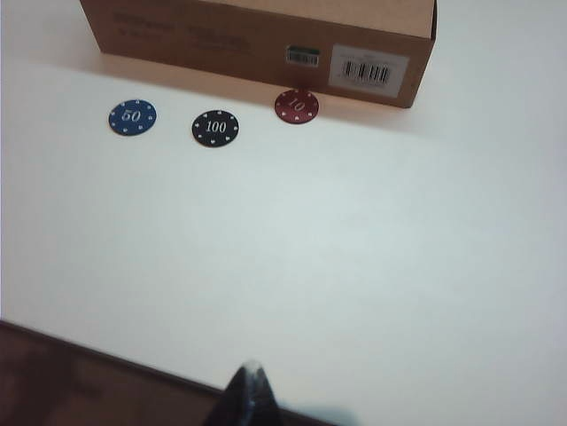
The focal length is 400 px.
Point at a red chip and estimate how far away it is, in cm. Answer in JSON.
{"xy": [296, 104], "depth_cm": 34.9}
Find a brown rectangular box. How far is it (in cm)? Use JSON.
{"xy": [256, 36], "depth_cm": 32.6}
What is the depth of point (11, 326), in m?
0.251
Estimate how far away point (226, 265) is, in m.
0.274
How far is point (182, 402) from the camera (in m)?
0.231
